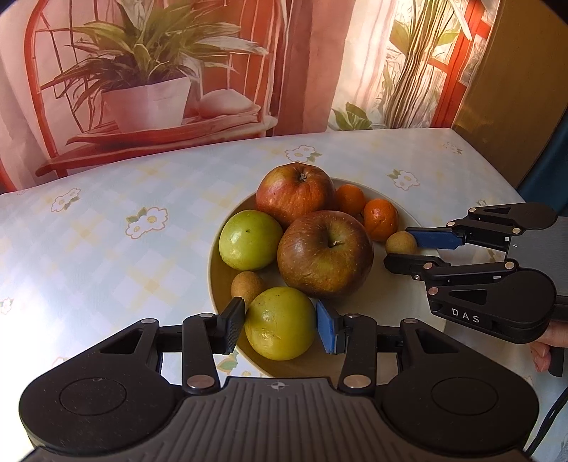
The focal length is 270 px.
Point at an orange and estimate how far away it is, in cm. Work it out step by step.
Pixel: (379, 214)
Edge pixels: (379, 198), (381, 242)
Apparent size = sqrt((381 - 379)**2 + (242 - 198)**2) = 44 px
Physical size ~ 3.9 cm
Distance from the camera = focal length * physical size / apparent size = 270 * 3.9 / 44 = 23.9 cm
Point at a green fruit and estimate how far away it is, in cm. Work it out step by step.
Pixel: (249, 239)
Edge pixels: (241, 270), (258, 211)
Apparent size = sqrt((258 - 241)**2 + (270 - 211)**2) = 61 px
Physical size ~ 4.5 cm
Distance from the camera = focal length * physical size / apparent size = 270 * 4.5 / 61 = 19.9 cm
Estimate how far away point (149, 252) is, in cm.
21.9
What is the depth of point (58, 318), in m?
0.17
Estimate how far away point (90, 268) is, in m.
0.20
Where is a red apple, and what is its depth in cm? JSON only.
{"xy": [324, 257], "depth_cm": 16.0}
